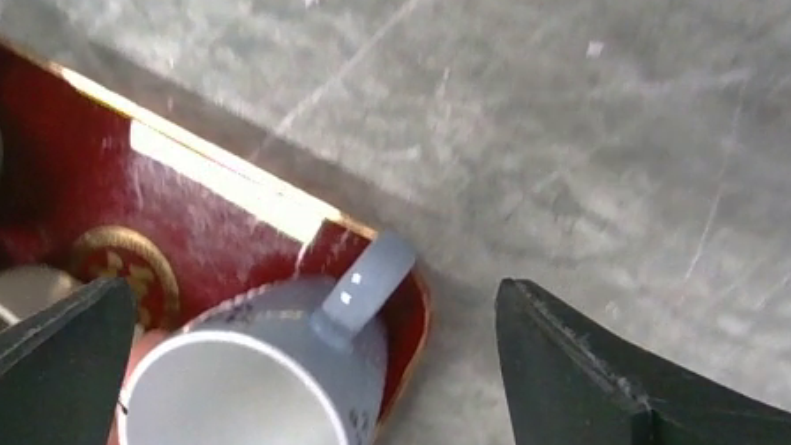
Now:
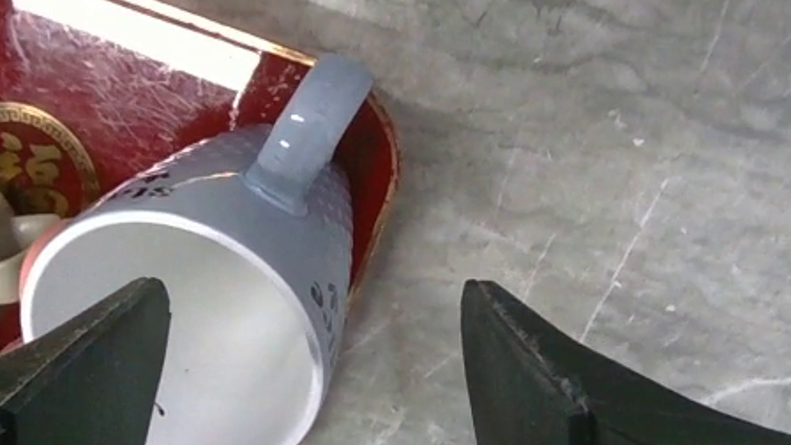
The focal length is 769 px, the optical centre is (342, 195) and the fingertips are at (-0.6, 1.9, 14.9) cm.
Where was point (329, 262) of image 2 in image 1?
[365, 396]
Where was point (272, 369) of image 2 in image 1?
out of view
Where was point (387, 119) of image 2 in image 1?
[425, 286]
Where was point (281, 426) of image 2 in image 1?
out of view
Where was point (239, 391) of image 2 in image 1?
out of view
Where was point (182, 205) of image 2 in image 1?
[261, 331]
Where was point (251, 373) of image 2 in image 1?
out of view
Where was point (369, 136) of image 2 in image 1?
[409, 300]
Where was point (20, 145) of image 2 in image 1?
[121, 265]
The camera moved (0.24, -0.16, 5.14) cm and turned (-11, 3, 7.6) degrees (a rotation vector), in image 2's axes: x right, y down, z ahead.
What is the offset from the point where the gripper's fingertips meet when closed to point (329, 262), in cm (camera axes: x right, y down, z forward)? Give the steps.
Match in image 1: (365, 396)
Lens distortion: small
Without the rotation = (365, 396) rotated by (11, -3, -7.6) degrees = (341, 242)
Parallax in y = 242 - 262 = -20 px
Pixels from centre = 242 - 195 = 47 px
Depth = (focal length * move down - pixels from centre * move ahead) / parallax = (769 * (-0.16) - 47 * 5.14) / (-20) = (-123.04 - 241.58) / (-20) = -364.62 / (-20) = 18.2 cm
Right of the camera = (x - centre x) * depth / focal length = (329 - 342) * 18.2 / 769 = -0.3 cm
Down from the camera = (y - centre y) * depth / focal length = (262 - 195) * 18.2 / 769 = 1.6 cm
Offset = (right, down, depth) - fingertips = (-0.3, 1.6, 18.2) - (-0.6, 1.9, 14.9) = (0.3, -0.3, 3.3) cm
Between the fingers? no
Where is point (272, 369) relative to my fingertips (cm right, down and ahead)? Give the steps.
Match in image 1: out of view, so can't triangulate
Depth by eye ~ 17.7 cm
Right of the camera = (x - centre x) * depth / focal length = (272 - 342) * 17.7 / 769 = -1.6 cm
Down from the camera = (y - centre y) * depth / focal length = (369 - 195) * 17.7 / 769 = 4.0 cm
Offset = (right, down, depth) - fingertips = (-1.6, 4.0, 17.7) - (-0.6, 1.9, 14.9) = (-1.0, 2.1, 2.8) cm
Between the fingers? no
